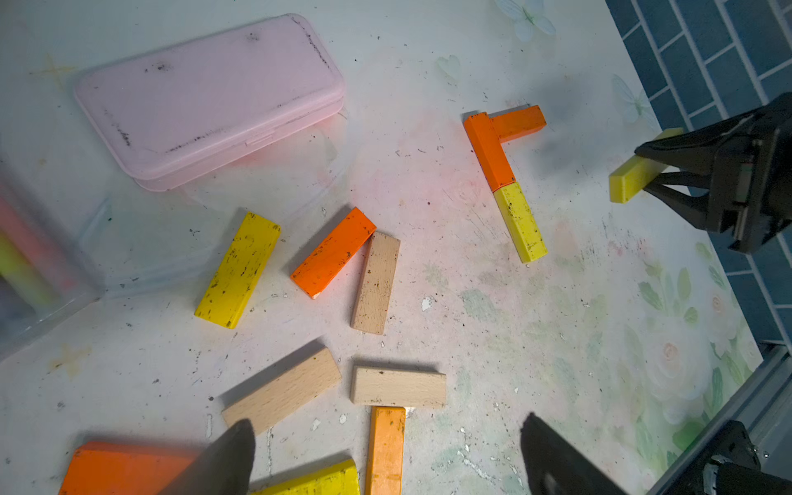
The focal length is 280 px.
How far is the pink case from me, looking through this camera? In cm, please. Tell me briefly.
21.9 centimeters.
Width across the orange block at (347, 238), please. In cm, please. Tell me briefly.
Approximately 2.8 centimeters.
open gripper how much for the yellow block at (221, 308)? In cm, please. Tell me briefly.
Roughly 3.1 centimeters.
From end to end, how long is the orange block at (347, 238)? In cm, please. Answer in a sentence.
I'd say 8.6 centimeters.
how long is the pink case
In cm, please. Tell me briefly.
Probably 19.1 centimeters.
